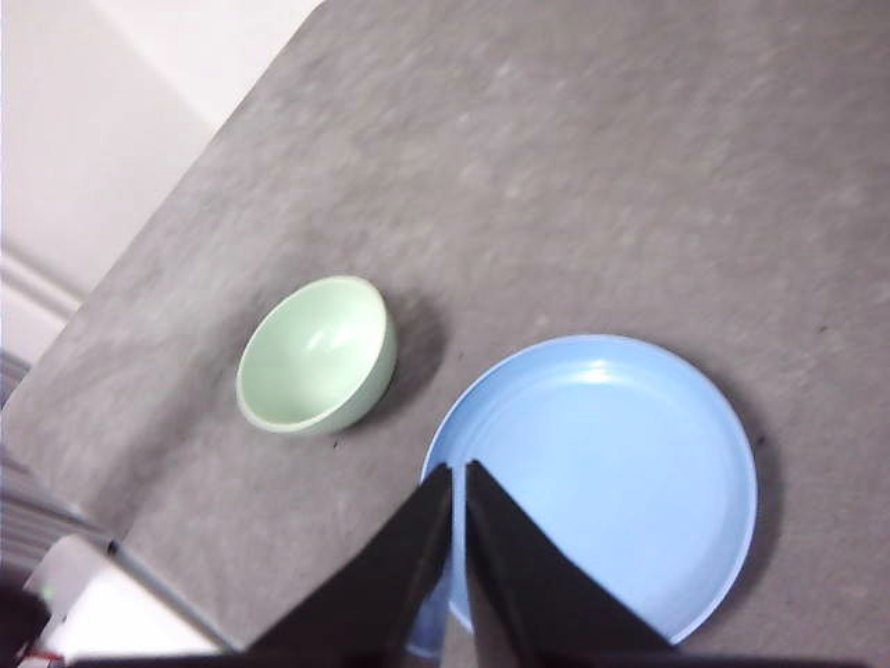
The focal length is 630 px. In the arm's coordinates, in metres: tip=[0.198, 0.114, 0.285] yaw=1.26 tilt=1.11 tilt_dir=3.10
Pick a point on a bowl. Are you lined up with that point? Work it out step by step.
Bowl: pixel (317, 355)
Spot straight below the gripper: below the picture
Offset right in the picture: about -0.261 m
Offset up in the picture: about 0.274 m
Picture right, in the arm's axes = (cos(yaw), sin(yaw)) = (cos(1.26), sin(1.26)) = (0.306, 0.952)
Picture up, in the arm's axes = (-sin(yaw), cos(yaw)) = (-0.952, 0.306)
Move = offset right * picture right + offset up * picture up = -0.261 * (0.306, 0.952) + 0.274 * (-0.952, 0.306) = (-0.341, -0.165) m
New position = tip + move = (0.198, 0.114) + (-0.341, -0.165) = (-0.143, -0.051) m
Length of the move = sqrt((-0.341)^2 + (-0.165)^2) = 0.379 m
Lined up (within 0.02 m)? 0.379 >= 0.02, so no
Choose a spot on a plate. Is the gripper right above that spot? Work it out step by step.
Plate: pixel (612, 473)
Spot straight below the gripper: below the picture
Offset right in the picture: about -0.024 m
Offset up in the picture: about 0.118 m
Picture right, in the arm's axes = (cos(yaw), sin(yaw)) = (cos(1.26), sin(1.26)) = (0.306, 0.952)
Picture up, in the arm's axes = (-sin(yaw), cos(yaw)) = (-0.952, 0.306)
Move = offset right * picture right + offset up * picture up = -0.024 * (0.306, 0.952) + 0.118 * (-0.952, 0.306) = (-0.120, 0.013) m
New position = tip + move = (0.198, 0.114) + (-0.120, 0.013) = (0.078, 0.127) m
Length of the move = sqrt((-0.120)^2 + 0.013^2) = 0.121 m
Lined up (within 0.02 m)? 0.121 >= 0.02, so no
